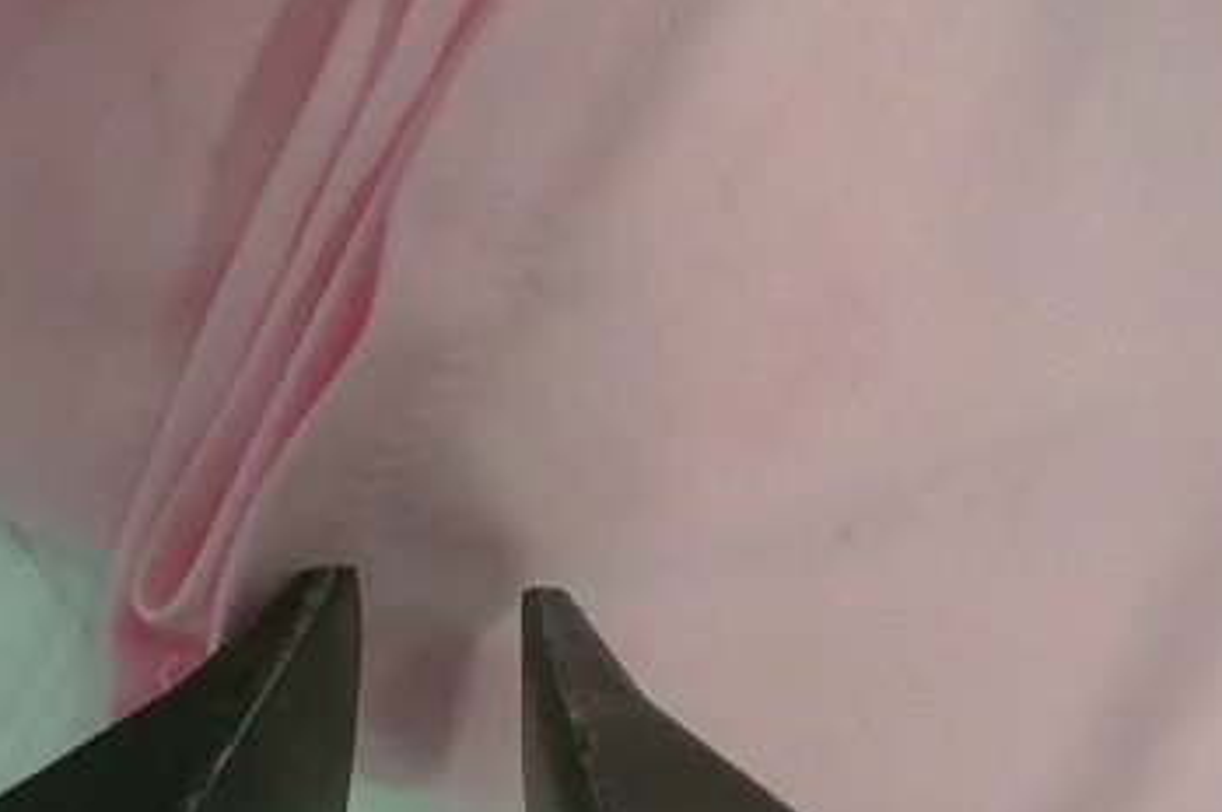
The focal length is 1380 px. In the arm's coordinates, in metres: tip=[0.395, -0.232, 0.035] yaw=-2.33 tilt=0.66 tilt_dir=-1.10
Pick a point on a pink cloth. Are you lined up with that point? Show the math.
Pink cloth: at (880, 141)
Going straight down, the gripper lands at: (419, 585)
Gap right in the picture ≈ 0.055 m
Gap up in the picture ≈ 0.048 m
Picture right, in the arm's axes = (cos(yaw), sin(yaw)) = (cos(-2.33), sin(-2.33)) = (-0.688, -0.725)
Picture up, in the arm's axes = (-sin(yaw), cos(yaw)) = (0.725, -0.688)
Move = gap right · picture right + gap up · picture up = 0.055 · (-0.688, -0.725) + 0.048 · (0.725, -0.688) = (-0.003, -0.073) m
New position = tip + move = (0.395, -0.232) + (-0.003, -0.073) = (0.392, -0.305) m
Length of the move = √((-0.003)² + (-0.073)²) = 0.073 m
Lined up (within 0.02 m)? 0.073 ≥ 0.02, so no
